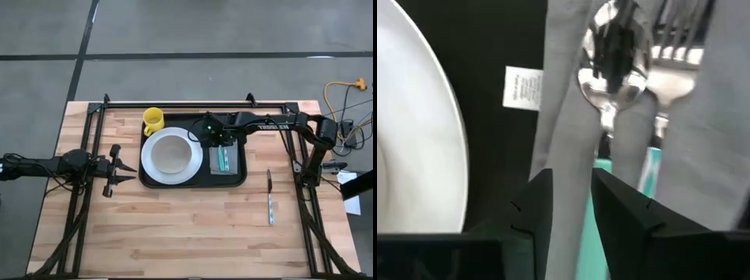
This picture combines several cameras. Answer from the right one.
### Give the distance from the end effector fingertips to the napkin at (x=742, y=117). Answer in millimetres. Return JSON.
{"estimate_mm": 105}

